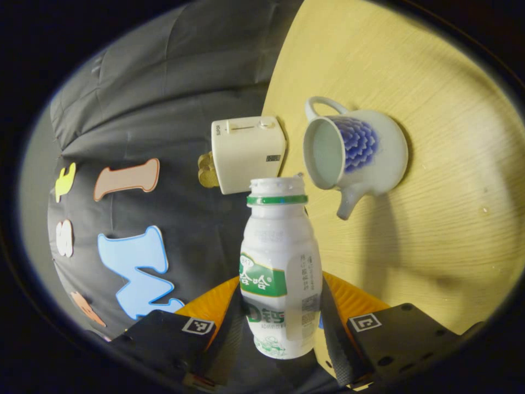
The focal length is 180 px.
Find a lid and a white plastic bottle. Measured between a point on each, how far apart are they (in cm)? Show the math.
Lid: pixel (274, 190), depth ≈ 9.8 cm
White plastic bottle: pixel (279, 259), depth ≈ 9.1 cm
Difference in the image plane ≈ 4.2 cm
Depth difference = 9.8 - 9.1 = 0.7 cm
Distance = √(difference in the image plane² + depth difference²) = √(4.2² + 0.7²) = 4.3 cm
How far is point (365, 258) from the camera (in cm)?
21.6
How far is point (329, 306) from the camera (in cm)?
8.6
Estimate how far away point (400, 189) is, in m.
0.151
